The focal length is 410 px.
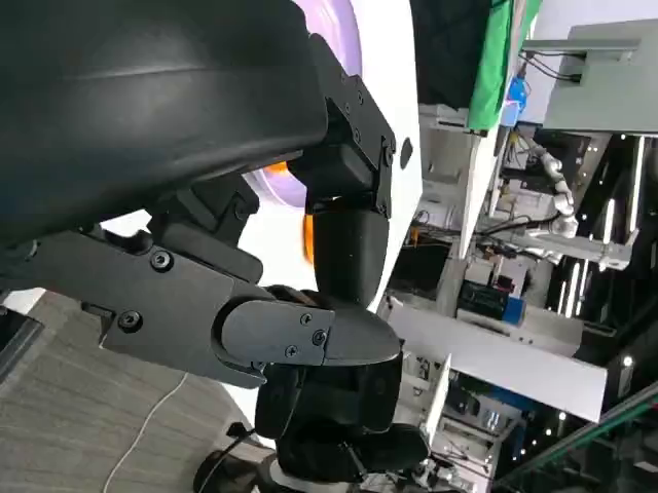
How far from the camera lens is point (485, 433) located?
4.412 metres

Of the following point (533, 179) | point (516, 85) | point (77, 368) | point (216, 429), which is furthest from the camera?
point (533, 179)

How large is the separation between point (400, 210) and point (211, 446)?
1516 millimetres

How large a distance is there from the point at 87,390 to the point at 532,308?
181.65 inches

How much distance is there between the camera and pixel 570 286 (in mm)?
4568

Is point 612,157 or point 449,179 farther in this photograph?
point 612,157

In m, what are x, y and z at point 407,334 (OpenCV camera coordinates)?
(0.623, 0.737, 3.453)

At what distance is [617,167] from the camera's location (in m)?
4.363

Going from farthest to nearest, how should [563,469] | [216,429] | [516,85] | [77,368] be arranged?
1. [563,469]
2. [216,429]
3. [516,85]
4. [77,368]

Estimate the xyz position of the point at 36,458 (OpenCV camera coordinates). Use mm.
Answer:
(-772, 548, 1038)

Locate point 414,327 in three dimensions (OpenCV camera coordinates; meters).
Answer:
(0.683, 0.674, 3.448)

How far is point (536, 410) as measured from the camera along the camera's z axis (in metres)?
4.284

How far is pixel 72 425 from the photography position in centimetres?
111.0

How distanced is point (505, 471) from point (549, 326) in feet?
5.423

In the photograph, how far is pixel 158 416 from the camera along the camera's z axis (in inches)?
55.77

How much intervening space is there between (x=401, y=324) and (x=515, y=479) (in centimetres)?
234.0

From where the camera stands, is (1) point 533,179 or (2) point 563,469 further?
(2) point 563,469

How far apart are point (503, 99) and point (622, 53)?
0.705 meters

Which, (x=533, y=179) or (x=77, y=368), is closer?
(x=77, y=368)

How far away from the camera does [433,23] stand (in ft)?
2.906

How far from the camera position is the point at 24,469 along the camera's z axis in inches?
39.97

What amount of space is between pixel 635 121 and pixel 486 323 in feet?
12.504

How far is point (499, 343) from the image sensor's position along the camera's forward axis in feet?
10.473
